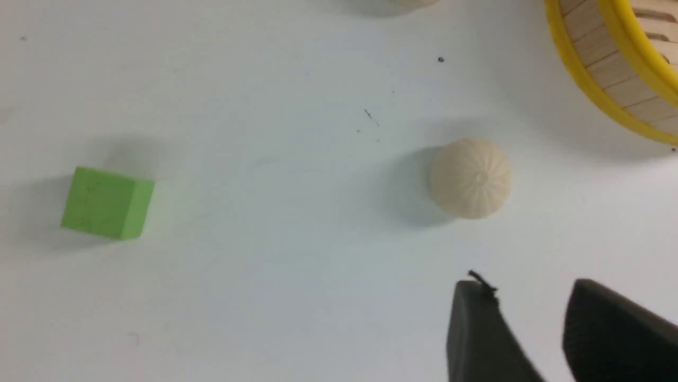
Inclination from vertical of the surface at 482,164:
70°
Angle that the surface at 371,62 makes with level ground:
0°
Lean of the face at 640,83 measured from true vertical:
3°
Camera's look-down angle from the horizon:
84°
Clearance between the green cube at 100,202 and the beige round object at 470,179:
17.5cm
